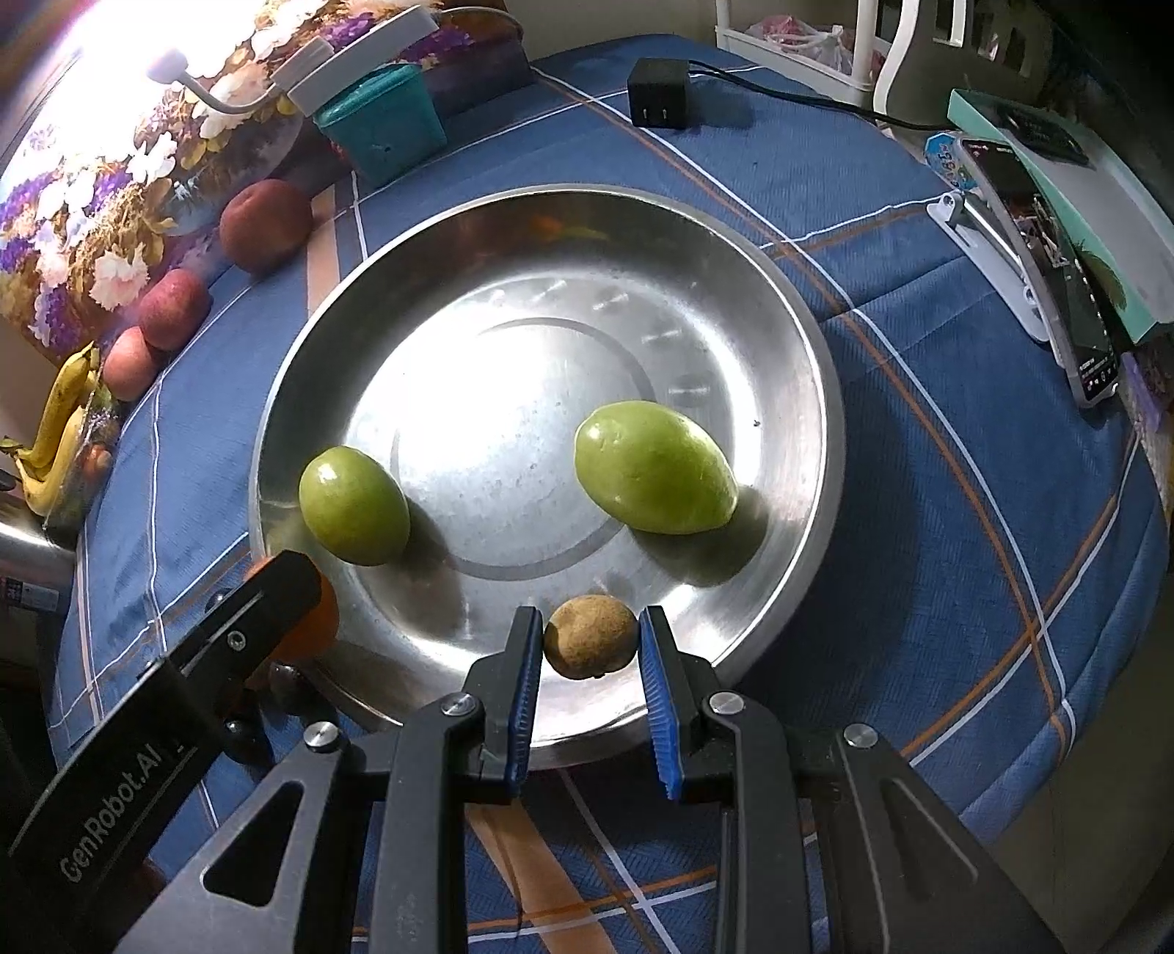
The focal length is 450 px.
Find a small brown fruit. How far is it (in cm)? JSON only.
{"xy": [590, 635], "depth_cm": 11.1}
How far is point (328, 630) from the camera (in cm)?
12.1
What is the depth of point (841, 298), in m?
0.166
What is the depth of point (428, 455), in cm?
18.1
